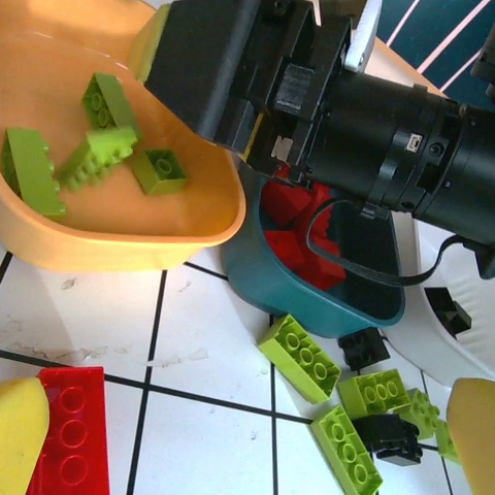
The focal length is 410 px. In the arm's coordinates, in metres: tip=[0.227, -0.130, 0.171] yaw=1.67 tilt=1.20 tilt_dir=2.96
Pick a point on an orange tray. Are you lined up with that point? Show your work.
Orange tray: pixel (39, 48)
Going straight down, the gripper lands at: (64, 475)
Error right in the image ~ -0.096 m
Error up in the image ~ 0.304 m
Image right, in the arm's axes = (cos(yaw), sin(yaw)) = (cos(1.67), sin(1.67)) = (-0.099, 0.995)
Image up, in the arm's axes = (-sin(yaw), cos(yaw)) = (-0.995, -0.099)
Move = error right * image right + error up * image up = -0.096 * (-0.099, 0.995) + 0.304 * (-0.995, -0.099) = (-0.293, -0.126) m
New position = tip + move = (0.227, -0.130) + (-0.293, -0.126) = (-0.066, -0.256) m
Distance to move = sqrt((-0.293)**2 + (-0.126)**2) = 0.319 m
Lined up (within 0.02 m)? 0.319 >= 0.02, so no
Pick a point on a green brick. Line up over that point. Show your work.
Green brick: pixel (351, 461)
Going straight down, the gripper lands at: (64, 475)
Error right in the image ~ 0.202 m
Error up in the image ~ 0.026 m
Image right, in the arm's axes = (cos(yaw), sin(yaw)) = (cos(1.67), sin(1.67)) = (-0.099, 0.995)
Image up, in the arm's axes = (-sin(yaw), cos(yaw)) = (-0.995, -0.099)
Move = error right * image right + error up * image up = 0.202 * (-0.099, 0.995) + 0.026 * (-0.995, -0.099) = (-0.046, 0.198) m
New position = tip + move = (0.227, -0.130) + (-0.046, 0.198) = (0.181, 0.068) m
Distance to move = sqrt((-0.046)**2 + 0.198**2) = 0.203 m
Lined up before the move (within 0.02 m)? 0.203 >= 0.02, so no
